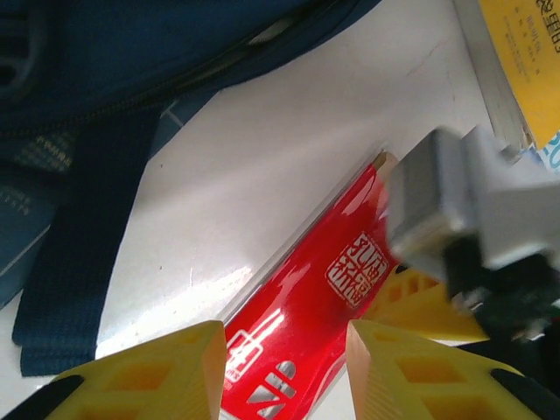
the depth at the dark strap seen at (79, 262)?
126 mm
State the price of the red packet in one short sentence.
I can't tell the packet's price from this photo.
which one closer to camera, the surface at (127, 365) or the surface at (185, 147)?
the surface at (127, 365)
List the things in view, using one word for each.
packet, bag, strap, book, gripper, table
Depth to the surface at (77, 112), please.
104 mm
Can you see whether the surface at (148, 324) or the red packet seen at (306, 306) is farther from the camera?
the red packet seen at (306, 306)
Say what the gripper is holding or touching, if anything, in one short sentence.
The gripper doesn't appear to be holding anything, though its open fingers are close to the red packet.
